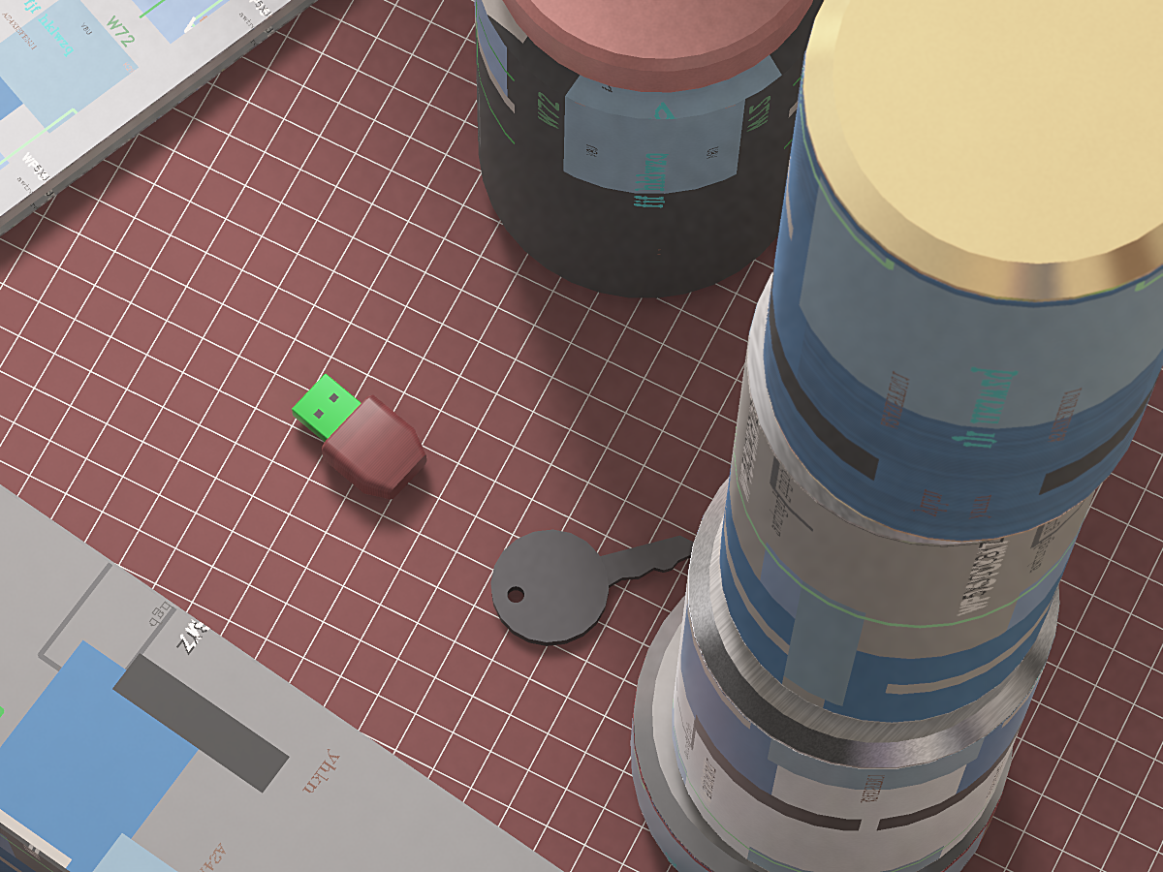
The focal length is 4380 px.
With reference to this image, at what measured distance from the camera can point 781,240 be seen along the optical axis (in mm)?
696

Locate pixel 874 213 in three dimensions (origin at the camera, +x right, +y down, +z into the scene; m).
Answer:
(0.042, -0.032, 0.633)

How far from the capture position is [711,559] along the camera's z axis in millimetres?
870

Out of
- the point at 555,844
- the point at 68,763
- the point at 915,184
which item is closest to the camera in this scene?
the point at 915,184

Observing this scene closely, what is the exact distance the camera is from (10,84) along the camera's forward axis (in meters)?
1.048

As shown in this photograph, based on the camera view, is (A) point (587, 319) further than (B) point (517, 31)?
Yes

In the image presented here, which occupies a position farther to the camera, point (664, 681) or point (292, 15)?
point (292, 15)

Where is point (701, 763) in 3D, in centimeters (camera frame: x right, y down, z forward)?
(2.5, 6.9, 92.8)

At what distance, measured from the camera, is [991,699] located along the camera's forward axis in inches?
33.90

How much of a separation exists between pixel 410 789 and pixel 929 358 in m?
0.296

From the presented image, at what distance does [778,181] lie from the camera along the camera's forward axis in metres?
1.005

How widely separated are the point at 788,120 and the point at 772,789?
0.162 m

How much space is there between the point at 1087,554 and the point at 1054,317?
1.281 feet

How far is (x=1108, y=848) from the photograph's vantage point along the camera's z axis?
1.001m

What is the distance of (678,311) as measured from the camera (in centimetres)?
104.2

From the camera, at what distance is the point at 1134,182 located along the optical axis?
2.078ft

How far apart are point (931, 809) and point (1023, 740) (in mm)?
110
